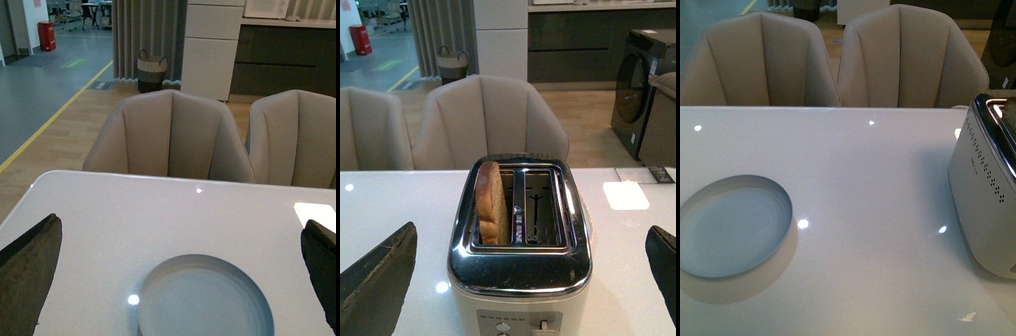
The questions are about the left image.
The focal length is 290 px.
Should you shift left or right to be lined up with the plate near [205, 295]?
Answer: Right.
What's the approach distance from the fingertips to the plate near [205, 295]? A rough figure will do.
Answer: The plate near [205, 295]: 22 cm.
